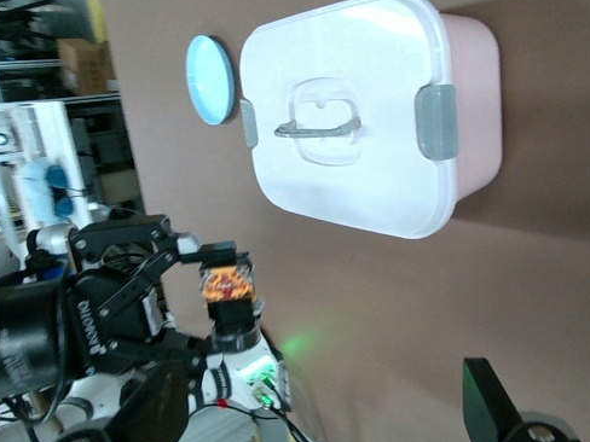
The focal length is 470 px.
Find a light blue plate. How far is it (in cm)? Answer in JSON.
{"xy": [209, 65], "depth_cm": 97.7}
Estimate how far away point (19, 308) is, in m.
0.298
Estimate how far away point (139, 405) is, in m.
0.121
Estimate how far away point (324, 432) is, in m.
1.033
